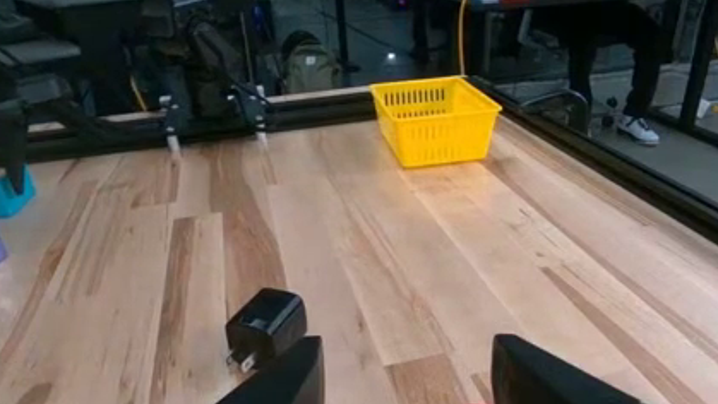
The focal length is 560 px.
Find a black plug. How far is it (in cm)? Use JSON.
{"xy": [269, 326], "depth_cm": 31.1}
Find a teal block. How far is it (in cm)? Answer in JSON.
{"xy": [5, 201], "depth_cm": 55.7}
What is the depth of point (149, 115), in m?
0.759
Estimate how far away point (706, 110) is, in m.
3.844
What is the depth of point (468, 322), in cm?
35.6
